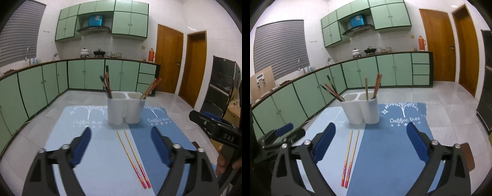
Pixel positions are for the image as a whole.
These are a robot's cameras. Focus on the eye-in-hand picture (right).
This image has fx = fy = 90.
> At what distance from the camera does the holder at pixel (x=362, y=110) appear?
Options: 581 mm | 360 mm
360 mm
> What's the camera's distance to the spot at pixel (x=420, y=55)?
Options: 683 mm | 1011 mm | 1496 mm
1496 mm
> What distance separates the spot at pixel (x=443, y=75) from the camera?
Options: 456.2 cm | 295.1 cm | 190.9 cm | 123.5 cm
190.9 cm
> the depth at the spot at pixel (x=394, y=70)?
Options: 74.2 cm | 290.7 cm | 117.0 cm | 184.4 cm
184.4 cm
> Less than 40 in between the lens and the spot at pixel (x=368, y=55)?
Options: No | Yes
No
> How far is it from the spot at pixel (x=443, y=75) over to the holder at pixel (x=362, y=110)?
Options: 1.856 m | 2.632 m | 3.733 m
2.632 m
